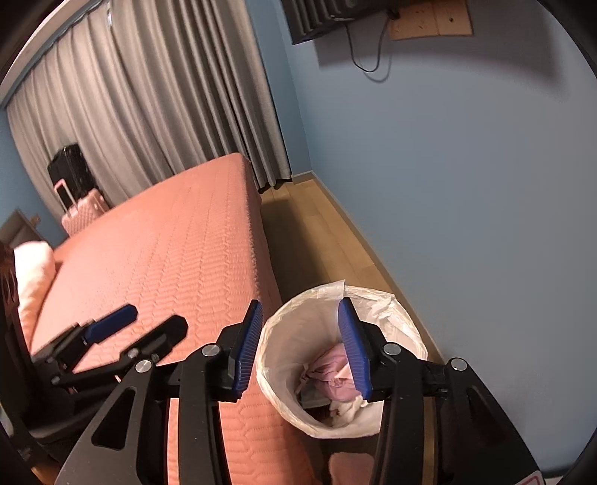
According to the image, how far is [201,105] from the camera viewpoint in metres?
1.235

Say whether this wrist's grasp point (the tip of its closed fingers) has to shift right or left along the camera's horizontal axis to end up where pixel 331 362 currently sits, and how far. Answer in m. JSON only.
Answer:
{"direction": "right", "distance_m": 0.065}

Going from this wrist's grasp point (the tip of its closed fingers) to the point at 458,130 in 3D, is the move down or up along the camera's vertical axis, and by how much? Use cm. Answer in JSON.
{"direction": "up", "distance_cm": 27.5}

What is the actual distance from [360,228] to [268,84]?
46.32 inches

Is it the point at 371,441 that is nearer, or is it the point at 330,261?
the point at 371,441

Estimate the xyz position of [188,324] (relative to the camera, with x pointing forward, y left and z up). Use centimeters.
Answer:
(40.5, 21.5, -14.8)

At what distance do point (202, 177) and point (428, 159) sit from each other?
94.1cm

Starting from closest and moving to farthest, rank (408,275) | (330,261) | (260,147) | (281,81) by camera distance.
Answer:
(408,275)
(330,261)
(281,81)
(260,147)

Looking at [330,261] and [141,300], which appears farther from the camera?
[330,261]

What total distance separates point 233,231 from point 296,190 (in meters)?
1.194

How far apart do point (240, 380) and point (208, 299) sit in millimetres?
413

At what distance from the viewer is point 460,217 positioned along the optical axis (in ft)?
1.422

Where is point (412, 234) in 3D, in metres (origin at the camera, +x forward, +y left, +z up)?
(0.679, -0.370, 0.048)

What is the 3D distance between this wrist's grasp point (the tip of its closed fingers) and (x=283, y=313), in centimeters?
24.4

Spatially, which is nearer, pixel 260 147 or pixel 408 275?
pixel 408 275

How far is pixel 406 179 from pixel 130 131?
70.67 inches

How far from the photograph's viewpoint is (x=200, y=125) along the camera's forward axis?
1347 millimetres

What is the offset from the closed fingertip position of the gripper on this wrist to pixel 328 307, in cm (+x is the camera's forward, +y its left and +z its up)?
(27.5, -5.5, -6.9)

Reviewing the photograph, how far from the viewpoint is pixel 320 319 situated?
0.422 meters

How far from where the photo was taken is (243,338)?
0.287ft

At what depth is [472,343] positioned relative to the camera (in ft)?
1.525

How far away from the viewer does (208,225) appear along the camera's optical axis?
0.655 m

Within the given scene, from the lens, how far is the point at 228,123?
1412 mm

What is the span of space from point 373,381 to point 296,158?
5.927 ft

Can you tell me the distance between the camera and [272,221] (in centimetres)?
150.2

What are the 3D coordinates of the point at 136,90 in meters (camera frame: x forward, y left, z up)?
(1.051, 1.158, 1.139)

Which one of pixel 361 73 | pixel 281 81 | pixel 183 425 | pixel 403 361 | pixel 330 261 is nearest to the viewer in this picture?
pixel 183 425
